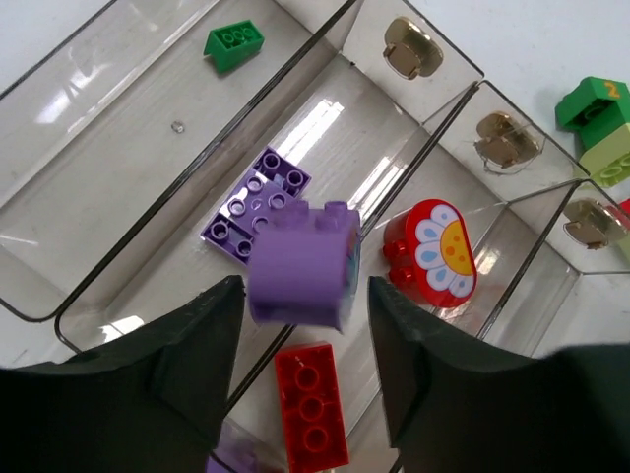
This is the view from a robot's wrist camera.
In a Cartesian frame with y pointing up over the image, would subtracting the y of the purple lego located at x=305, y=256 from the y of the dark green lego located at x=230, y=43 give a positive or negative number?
Positive

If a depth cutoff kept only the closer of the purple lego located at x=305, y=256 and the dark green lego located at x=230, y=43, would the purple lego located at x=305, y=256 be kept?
Yes

